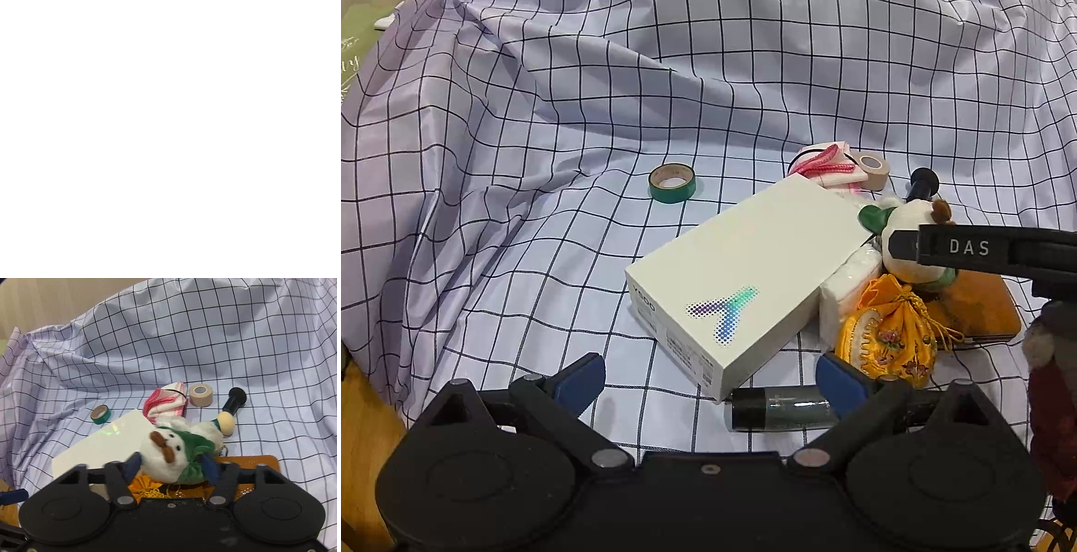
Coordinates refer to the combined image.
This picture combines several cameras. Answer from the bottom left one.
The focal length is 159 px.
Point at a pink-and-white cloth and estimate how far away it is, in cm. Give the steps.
Pixel: (166, 404)
Endpoints: (142, 409), (186, 397)
Apparent size = √((186 - 142)² + (409 - 397)²) = 46 px
Real size ≈ 8.1 cm
Distance = focal length · real size / apparent size = 159 · 8.1 / 46 = 28.0 cm
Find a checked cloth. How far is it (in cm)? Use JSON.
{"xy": [211, 341], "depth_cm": 29.0}
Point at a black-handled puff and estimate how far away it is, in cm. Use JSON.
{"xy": [234, 402], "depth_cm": 27.0}
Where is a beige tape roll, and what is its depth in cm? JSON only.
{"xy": [201, 395], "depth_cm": 29.5}
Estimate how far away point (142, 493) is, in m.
0.147
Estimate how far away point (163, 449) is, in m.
0.120
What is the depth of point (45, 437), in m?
0.304
